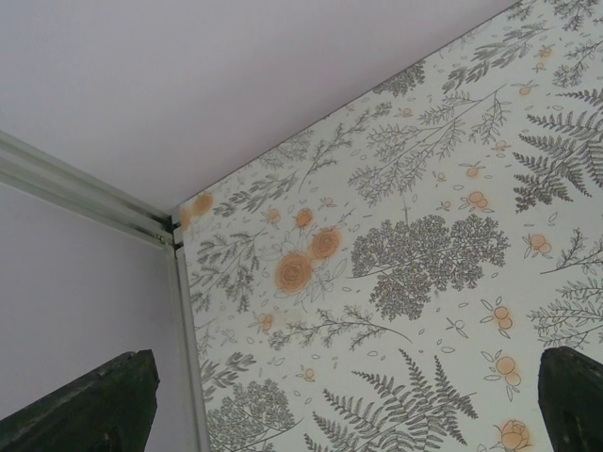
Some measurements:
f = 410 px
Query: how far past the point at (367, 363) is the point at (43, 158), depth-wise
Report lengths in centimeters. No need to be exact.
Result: 9 centimetres
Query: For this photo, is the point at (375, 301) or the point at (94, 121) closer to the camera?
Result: the point at (375, 301)
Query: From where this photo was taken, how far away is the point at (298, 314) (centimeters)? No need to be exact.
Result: 37 centimetres
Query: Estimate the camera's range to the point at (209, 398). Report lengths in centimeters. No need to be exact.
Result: 38 centimetres
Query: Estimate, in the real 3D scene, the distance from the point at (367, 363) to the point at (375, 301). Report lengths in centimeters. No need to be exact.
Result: 5 centimetres
